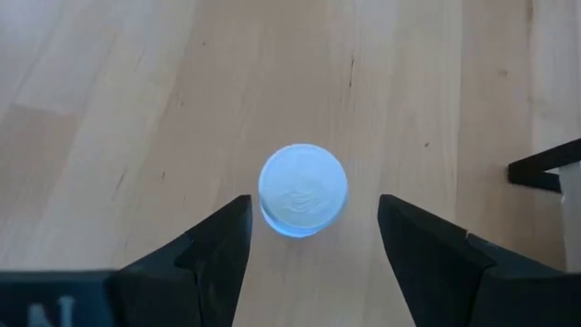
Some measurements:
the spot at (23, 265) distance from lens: 6 inches
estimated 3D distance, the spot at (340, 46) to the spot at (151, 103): 5 inches
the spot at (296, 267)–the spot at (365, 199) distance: 2 inches
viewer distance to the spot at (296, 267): 6 inches
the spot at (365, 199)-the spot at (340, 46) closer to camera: The spot at (365, 199)
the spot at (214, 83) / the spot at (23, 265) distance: 6 inches
